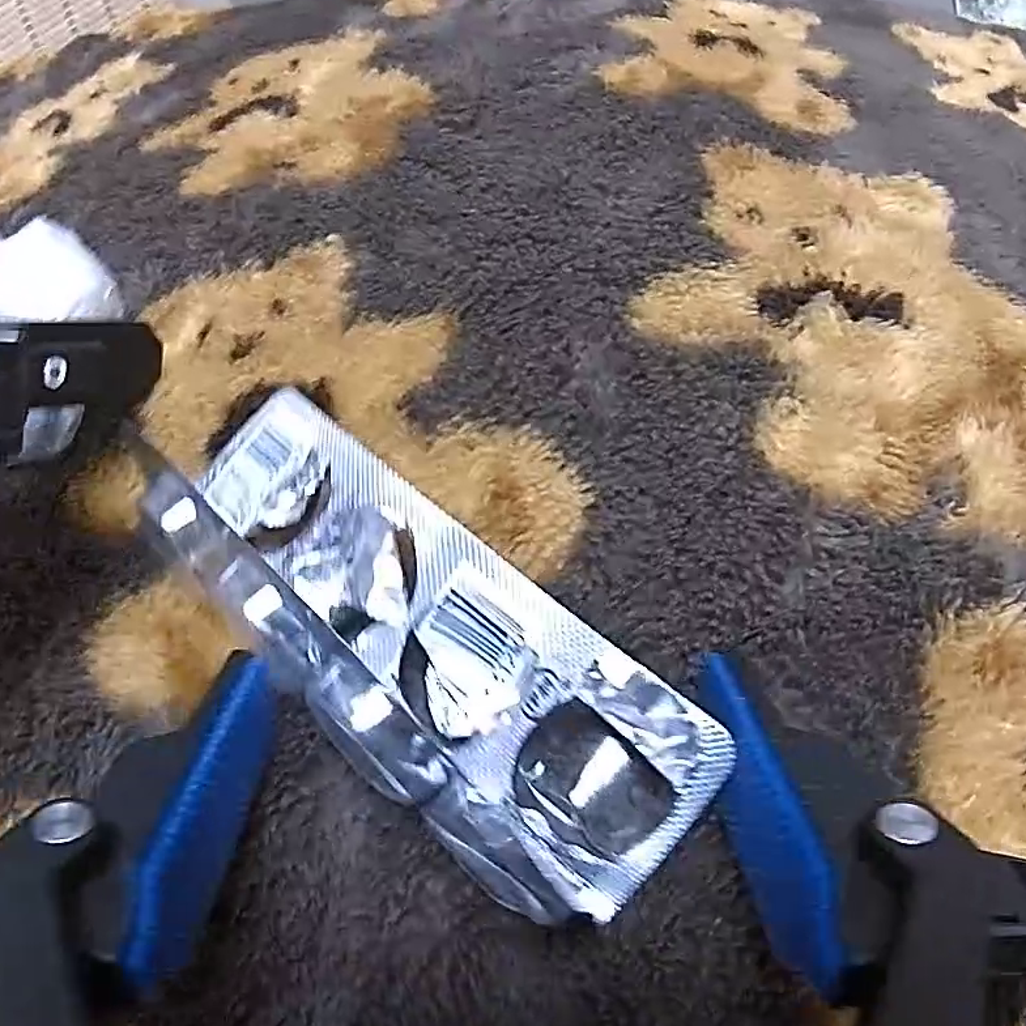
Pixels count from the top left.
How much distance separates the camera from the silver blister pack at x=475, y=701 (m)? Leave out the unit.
0.113
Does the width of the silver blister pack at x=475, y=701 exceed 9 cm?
no
